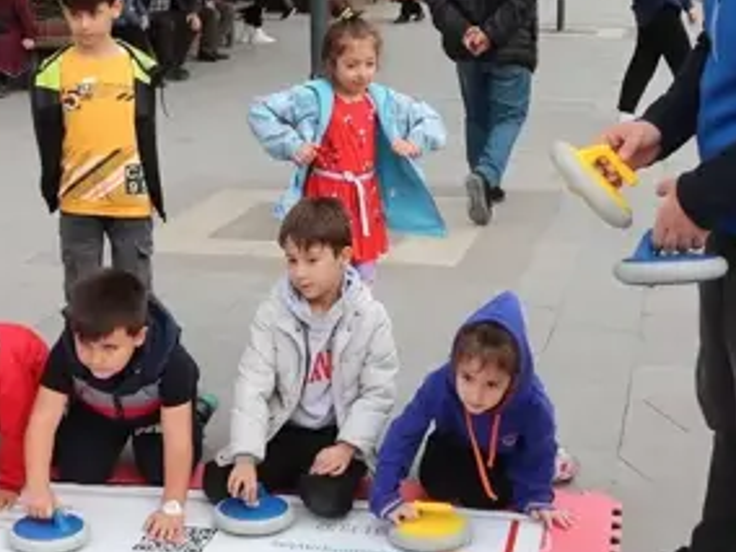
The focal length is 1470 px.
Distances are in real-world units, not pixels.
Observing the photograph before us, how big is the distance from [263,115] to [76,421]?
4.82 feet

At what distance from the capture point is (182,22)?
15.1 metres

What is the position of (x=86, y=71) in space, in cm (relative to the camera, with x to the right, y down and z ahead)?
(-100, -73, 518)

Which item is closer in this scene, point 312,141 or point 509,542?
point 509,542

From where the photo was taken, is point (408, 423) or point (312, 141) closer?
point (408, 423)

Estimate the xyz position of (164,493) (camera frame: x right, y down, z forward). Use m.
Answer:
(-0.60, 0.64, 4.31)

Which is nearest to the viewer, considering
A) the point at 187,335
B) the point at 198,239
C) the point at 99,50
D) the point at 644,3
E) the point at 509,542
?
the point at 509,542

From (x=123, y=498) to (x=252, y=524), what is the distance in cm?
48

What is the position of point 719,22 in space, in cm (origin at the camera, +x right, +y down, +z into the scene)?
(75, -54, 311)

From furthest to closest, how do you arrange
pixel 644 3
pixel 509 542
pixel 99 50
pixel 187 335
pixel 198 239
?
pixel 644 3 → pixel 198 239 → pixel 187 335 → pixel 99 50 → pixel 509 542

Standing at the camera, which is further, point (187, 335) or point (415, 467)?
point (187, 335)

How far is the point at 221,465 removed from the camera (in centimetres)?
440

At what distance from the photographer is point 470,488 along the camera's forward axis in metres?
4.33

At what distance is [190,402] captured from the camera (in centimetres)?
432

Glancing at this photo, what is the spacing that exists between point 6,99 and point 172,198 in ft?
16.6

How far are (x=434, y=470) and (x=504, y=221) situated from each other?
4.15 m

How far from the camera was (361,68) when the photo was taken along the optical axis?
17.8 ft

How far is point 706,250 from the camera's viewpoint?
3.21 meters

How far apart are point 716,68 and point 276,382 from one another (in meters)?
1.84

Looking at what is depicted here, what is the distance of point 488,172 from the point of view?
8.54 meters

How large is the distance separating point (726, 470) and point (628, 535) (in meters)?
0.75

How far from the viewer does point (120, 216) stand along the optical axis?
207 inches

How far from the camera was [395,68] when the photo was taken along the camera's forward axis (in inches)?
622
